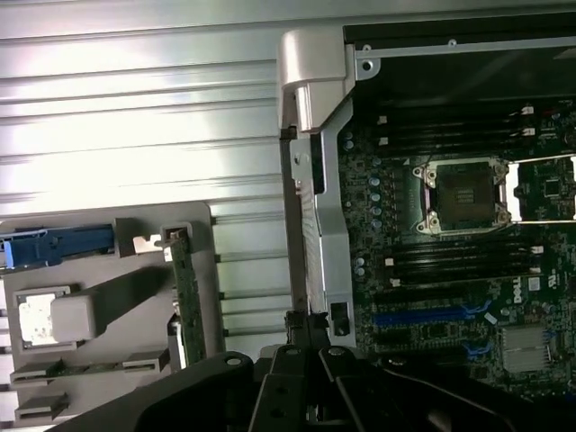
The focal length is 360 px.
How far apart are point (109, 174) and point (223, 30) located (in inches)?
7.50

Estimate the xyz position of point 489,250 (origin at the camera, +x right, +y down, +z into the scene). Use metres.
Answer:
(0.204, 0.031, 0.355)

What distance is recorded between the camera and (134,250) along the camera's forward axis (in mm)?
358

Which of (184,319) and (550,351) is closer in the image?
(184,319)

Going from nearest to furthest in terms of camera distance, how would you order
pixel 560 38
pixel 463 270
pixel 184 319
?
pixel 560 38 → pixel 184 319 → pixel 463 270

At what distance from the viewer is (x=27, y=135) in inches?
14.43

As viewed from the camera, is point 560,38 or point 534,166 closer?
point 560,38

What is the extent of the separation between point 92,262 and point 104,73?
19.7 cm

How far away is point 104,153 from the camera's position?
36.7 centimetres

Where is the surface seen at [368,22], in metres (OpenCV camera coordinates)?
(0.083, -0.203, 0.360)

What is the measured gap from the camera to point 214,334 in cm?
37.0

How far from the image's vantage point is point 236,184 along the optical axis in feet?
1.209

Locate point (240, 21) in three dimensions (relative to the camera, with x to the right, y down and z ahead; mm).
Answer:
(-48, -205, 362)

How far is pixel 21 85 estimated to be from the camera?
0.366m

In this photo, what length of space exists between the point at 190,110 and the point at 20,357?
31.1 cm

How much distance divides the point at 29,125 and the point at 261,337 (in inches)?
12.97

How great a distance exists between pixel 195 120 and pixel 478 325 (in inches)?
14.12

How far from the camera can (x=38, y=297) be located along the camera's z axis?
0.350 meters

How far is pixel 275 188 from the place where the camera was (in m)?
0.368

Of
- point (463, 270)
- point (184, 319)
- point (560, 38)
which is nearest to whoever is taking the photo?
point (560, 38)

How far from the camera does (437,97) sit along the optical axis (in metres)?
0.339

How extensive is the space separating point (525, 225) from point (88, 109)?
46.5 cm

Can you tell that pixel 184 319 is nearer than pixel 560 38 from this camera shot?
No
